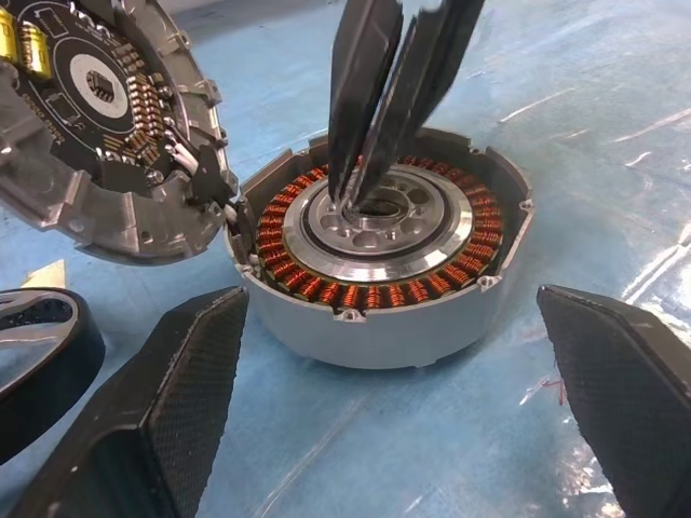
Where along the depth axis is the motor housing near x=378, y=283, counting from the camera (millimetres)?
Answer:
123 millimetres.
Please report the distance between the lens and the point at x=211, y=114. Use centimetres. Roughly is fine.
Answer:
14 centimetres.
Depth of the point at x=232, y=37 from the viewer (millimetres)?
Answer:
450 millimetres.
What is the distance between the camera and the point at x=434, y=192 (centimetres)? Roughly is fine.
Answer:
15 centimetres.
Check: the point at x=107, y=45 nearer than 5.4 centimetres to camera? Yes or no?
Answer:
No.
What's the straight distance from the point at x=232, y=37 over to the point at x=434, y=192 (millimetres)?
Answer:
403 millimetres.
